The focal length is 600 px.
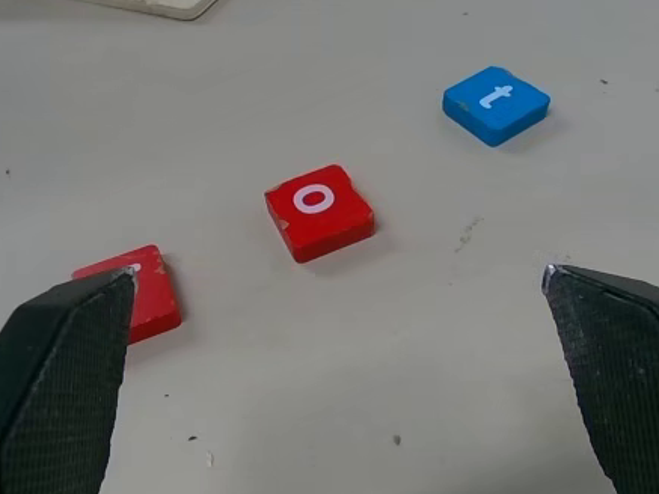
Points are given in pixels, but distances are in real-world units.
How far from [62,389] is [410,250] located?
142mm

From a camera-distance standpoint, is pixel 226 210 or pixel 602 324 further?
pixel 226 210

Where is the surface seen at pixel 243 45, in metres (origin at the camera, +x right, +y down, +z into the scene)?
(-0.041, -0.097, 0.282)

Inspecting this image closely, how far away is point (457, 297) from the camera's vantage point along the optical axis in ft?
0.601

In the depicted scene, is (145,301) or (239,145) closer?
(145,301)

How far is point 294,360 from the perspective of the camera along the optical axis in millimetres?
173

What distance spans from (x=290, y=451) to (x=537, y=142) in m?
0.144

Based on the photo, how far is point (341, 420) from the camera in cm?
15.9

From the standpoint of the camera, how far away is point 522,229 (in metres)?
0.199

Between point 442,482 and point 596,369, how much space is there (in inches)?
2.52

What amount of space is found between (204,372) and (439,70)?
0.538 feet

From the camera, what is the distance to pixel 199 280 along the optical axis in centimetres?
19.3

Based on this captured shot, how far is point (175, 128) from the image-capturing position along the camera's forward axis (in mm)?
244

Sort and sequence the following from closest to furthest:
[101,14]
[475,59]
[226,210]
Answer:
[226,210] < [475,59] < [101,14]

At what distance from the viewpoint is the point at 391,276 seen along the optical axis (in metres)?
0.190

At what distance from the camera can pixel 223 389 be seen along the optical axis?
0.552ft

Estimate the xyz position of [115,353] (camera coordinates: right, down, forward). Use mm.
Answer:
(-32, 16, 88)

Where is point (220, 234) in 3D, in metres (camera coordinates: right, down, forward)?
(-0.038, -0.004, 0.205)

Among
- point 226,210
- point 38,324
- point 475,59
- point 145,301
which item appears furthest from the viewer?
point 475,59

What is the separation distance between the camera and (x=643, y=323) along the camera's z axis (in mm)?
80

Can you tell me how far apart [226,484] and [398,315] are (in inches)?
2.68

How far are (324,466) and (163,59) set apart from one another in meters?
0.211

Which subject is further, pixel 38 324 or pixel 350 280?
pixel 350 280
